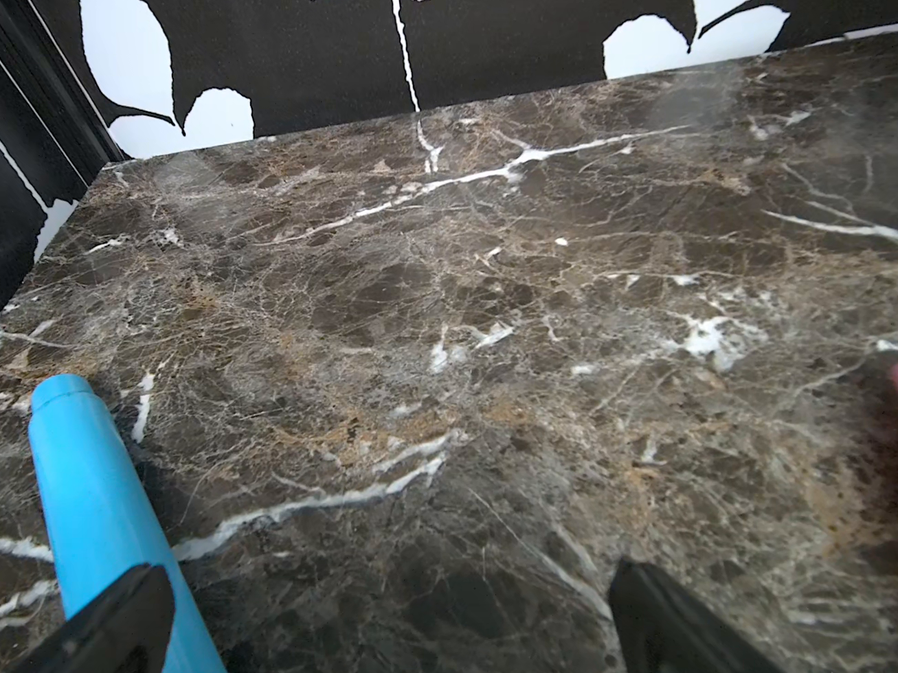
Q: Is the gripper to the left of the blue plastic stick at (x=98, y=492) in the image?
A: no
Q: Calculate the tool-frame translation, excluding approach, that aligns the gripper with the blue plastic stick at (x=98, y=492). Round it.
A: left by 11 cm, then down by 4 cm
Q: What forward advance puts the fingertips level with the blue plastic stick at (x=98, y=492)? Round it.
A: 6 cm
